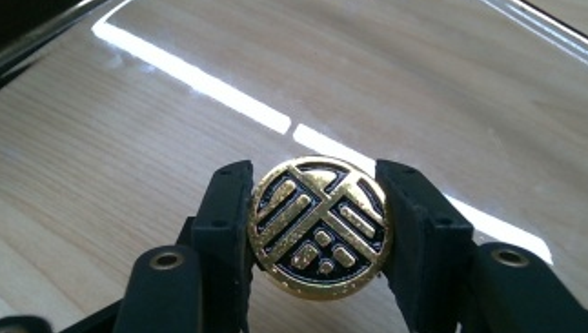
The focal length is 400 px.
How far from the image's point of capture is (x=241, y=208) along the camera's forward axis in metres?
0.080

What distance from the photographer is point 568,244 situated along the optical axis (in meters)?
0.147

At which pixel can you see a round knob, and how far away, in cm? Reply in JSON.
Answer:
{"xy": [319, 226], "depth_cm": 8.7}

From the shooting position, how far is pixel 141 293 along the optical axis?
0.191 feet

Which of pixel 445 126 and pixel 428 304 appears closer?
pixel 428 304

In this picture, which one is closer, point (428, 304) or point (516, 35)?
point (428, 304)

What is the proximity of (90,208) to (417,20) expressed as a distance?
0.576 ft

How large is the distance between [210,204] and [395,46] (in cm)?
14.7

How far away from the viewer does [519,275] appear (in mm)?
64

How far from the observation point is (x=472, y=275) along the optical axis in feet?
0.231

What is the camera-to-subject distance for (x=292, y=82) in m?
0.179

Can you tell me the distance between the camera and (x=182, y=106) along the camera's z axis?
169 mm

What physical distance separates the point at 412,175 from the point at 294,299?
0.064 metres

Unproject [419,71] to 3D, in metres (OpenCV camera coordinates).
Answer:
(0.058, -0.044, 0.186)

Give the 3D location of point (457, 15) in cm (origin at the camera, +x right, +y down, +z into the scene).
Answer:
(8.5, -7.8, 20.6)

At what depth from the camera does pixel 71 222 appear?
0.141 metres

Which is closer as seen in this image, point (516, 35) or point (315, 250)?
point (315, 250)

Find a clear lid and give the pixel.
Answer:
[168,128]

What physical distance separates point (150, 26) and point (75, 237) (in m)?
0.109
